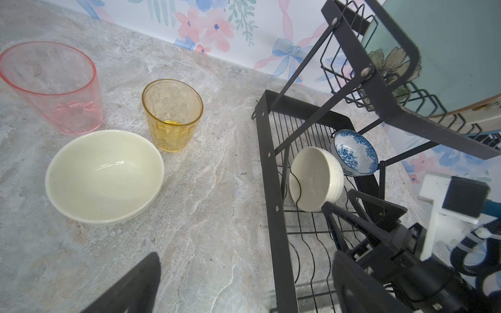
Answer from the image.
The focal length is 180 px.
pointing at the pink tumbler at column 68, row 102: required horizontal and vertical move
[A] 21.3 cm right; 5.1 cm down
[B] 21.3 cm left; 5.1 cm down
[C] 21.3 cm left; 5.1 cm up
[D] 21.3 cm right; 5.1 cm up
C

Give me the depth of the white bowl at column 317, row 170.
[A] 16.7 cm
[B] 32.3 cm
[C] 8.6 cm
B

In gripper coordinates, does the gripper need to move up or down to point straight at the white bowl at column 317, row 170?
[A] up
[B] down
B

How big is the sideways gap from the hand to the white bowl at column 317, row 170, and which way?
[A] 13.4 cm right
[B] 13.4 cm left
A

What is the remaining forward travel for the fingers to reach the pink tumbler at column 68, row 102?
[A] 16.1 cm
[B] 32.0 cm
A

